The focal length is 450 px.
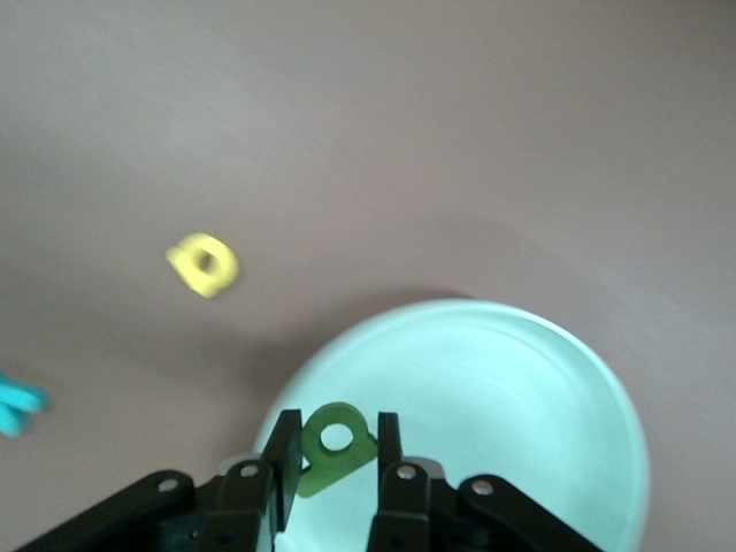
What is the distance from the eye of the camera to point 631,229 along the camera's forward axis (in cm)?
24.5

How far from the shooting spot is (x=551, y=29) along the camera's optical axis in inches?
9.12

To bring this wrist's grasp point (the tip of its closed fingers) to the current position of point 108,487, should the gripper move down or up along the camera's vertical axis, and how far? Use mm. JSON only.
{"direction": "down", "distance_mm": 48}

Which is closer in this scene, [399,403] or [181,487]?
[181,487]

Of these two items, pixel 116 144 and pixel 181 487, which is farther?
pixel 116 144

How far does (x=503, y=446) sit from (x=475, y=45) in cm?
21.4

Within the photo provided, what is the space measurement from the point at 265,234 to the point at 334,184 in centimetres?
4.3

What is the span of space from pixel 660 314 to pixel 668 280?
20 millimetres

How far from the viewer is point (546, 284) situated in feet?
0.795

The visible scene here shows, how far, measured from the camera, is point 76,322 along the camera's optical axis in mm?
218

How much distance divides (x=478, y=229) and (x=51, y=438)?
0.243 metres

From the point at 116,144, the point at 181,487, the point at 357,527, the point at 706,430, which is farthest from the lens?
the point at 706,430

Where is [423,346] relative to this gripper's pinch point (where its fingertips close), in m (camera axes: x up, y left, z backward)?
(0.024, -0.038, -0.067)

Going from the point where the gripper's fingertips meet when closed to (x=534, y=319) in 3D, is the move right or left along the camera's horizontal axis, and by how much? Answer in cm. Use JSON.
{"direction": "right", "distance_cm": 9.0}

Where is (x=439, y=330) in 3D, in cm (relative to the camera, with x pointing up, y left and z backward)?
(-2.7, -3.5, -22.9)

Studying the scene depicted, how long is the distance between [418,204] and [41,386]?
21.0 cm

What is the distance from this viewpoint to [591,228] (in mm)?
243

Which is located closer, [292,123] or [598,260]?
[292,123]

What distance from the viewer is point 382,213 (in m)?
0.230

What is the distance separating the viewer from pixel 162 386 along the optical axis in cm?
22.5

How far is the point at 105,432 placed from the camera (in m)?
0.224

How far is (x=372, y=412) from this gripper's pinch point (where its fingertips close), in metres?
0.069

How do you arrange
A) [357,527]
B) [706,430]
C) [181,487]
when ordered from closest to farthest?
[181,487], [357,527], [706,430]

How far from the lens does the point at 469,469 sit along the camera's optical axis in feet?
0.792

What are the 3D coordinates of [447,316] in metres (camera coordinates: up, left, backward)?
(-0.019, -0.038, -0.223)

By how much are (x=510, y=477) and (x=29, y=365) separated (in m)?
0.256

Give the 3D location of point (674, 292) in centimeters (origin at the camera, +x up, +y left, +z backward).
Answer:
(-0.8, -17.3, -25.1)
